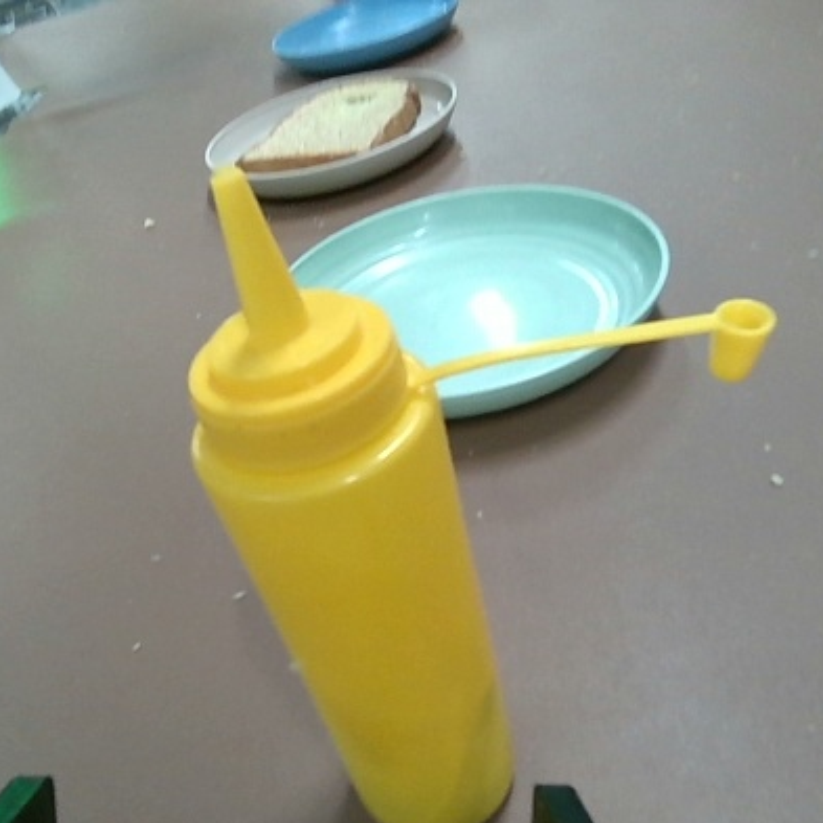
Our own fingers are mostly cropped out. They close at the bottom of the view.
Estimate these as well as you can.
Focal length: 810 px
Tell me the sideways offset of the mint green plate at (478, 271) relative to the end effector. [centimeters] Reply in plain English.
The left-right offset of the mint green plate at (478, 271) with respect to the end effector is 8.0 cm to the right.
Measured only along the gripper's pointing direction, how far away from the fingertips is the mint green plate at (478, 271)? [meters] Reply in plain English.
Looking down the gripper's axis, the fingertips are behind the mint green plate at (478, 271) by 0.293 m.
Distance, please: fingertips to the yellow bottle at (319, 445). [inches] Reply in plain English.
Measured at the fingertips, my distance to the yellow bottle at (319, 445) is 3.0 in.
